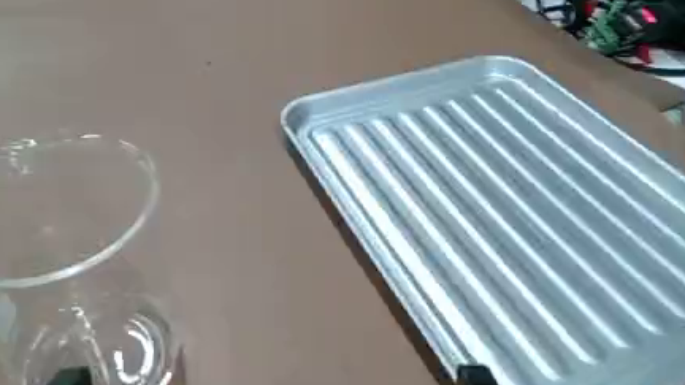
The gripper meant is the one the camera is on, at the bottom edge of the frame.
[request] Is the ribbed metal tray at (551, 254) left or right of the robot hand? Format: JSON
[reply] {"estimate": "right"}
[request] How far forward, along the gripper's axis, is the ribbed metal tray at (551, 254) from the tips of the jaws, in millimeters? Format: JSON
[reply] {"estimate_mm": 169}
